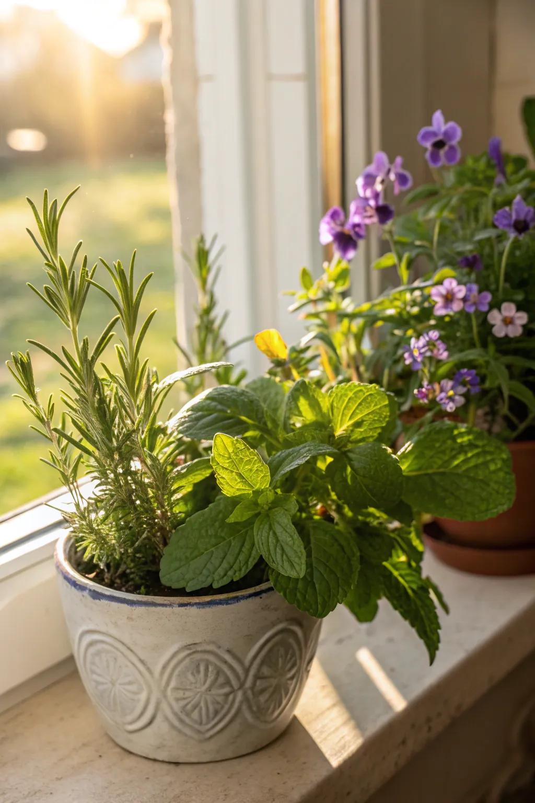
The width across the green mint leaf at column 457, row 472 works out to five centimetres.
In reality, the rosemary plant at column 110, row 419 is eleven centimetres wide.
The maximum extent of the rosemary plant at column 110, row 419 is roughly twenty-one centimetres.
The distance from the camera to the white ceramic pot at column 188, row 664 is sixty-seven centimetres.
